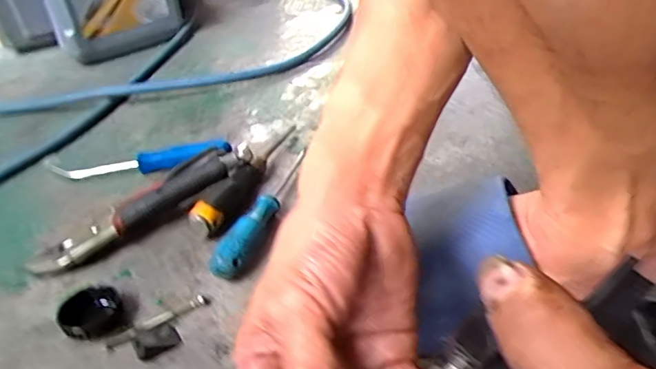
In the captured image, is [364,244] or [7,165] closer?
[364,244]

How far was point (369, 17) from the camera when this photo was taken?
32.8 centimetres

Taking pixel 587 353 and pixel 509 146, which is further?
pixel 509 146

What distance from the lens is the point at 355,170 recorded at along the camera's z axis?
27.8cm

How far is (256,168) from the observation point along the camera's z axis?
534 millimetres

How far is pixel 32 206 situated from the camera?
0.550 meters

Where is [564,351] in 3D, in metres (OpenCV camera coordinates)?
(0.056, 0.039, 0.125)

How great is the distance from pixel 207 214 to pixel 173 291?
7.2 centimetres

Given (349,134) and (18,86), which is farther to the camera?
(18,86)

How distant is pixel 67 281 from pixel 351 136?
0.297 m

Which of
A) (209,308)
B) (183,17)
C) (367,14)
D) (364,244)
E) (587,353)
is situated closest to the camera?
(587,353)

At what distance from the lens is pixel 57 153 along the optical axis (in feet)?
2.026

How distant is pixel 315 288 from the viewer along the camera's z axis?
0.743 feet

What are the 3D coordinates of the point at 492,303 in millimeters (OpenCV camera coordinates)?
(48, 35, 155)

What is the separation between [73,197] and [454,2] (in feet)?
1.552

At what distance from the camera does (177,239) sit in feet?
1.571

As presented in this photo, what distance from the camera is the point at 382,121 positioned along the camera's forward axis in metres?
0.294

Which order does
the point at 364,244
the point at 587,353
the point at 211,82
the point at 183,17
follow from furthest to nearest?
1. the point at 183,17
2. the point at 211,82
3. the point at 364,244
4. the point at 587,353

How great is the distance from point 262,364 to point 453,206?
0.615ft

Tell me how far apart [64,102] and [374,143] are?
0.591 meters

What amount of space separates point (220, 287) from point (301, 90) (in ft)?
1.217

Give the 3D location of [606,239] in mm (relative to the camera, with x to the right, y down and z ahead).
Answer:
(159, 32, 302)

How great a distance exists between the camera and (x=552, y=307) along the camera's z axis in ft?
0.445
